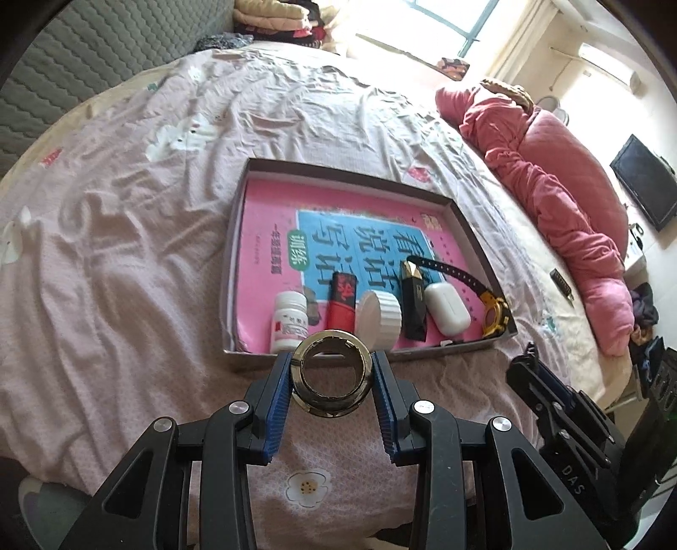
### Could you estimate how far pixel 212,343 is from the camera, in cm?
18 cm

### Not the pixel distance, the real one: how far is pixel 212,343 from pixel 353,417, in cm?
12 cm

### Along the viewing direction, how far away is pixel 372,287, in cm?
25 cm

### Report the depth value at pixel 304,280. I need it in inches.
9 in

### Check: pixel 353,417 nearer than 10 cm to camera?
no

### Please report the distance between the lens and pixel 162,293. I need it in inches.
7 in

